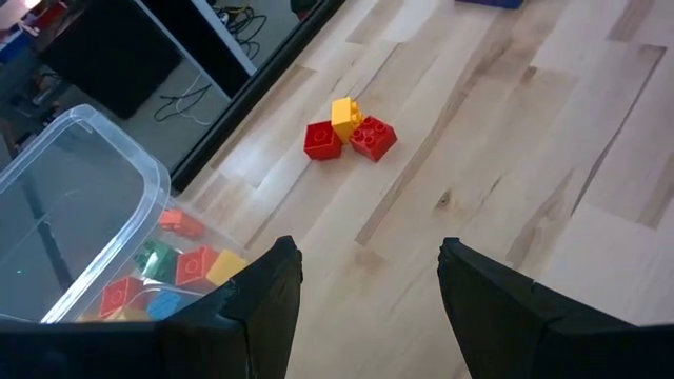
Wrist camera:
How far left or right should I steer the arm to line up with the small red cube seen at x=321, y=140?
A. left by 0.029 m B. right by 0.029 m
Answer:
A. left by 0.029 m
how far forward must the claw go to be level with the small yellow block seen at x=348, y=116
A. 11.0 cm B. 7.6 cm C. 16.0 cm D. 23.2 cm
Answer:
D. 23.2 cm
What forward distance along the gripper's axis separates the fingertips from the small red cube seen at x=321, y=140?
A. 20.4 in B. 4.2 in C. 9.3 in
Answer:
C. 9.3 in
